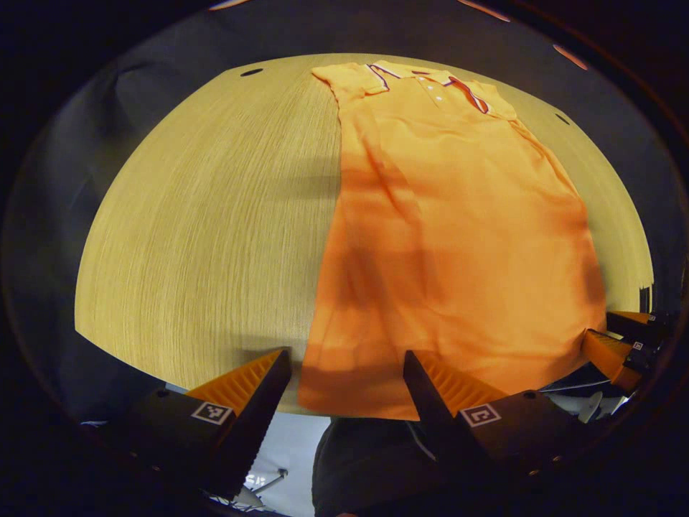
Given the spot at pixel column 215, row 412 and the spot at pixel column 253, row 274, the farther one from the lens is the spot at pixel column 253, row 274.
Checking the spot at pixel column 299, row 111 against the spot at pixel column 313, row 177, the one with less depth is the spot at pixel column 313, row 177.
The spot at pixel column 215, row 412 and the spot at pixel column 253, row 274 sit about 4.5 in from each other.
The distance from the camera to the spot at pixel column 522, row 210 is 6.4 in.
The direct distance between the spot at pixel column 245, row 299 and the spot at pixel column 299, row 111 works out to 10.2 in.
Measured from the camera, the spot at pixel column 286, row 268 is 6.3 in away.
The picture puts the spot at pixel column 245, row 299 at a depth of 6.0 in.
